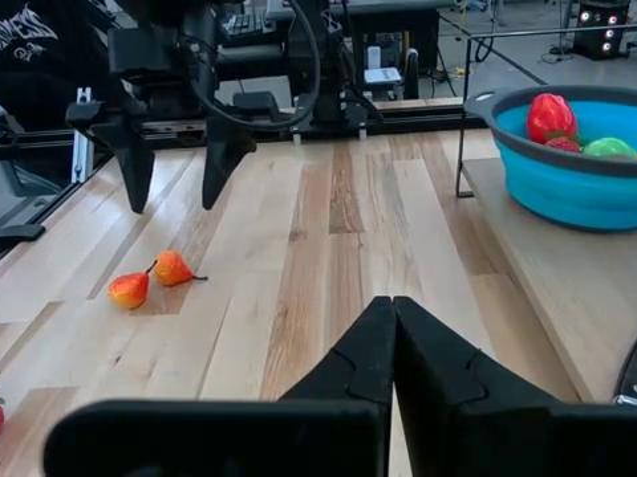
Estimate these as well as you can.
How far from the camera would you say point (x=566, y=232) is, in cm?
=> About 35.1 cm.
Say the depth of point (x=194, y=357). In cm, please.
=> I'd estimate 35.0 cm.
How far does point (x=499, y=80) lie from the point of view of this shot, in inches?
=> Roughly 132.9 in from the viewpoint.
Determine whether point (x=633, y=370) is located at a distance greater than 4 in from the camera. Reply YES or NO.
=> YES
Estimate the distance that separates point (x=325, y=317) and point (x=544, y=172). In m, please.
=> Roughly 0.213 m.
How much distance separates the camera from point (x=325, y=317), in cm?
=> Close to 37.0 cm.
